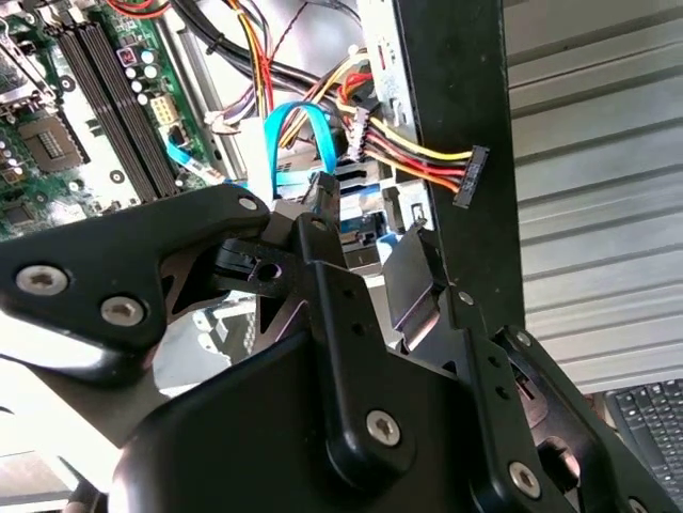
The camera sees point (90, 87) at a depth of 0.308 m.
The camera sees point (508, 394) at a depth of 0.088 m.
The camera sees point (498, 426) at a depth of 0.078 m.
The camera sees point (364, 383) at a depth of 0.071 m.
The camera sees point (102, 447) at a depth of 0.059 m.
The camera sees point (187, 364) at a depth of 0.290 m.
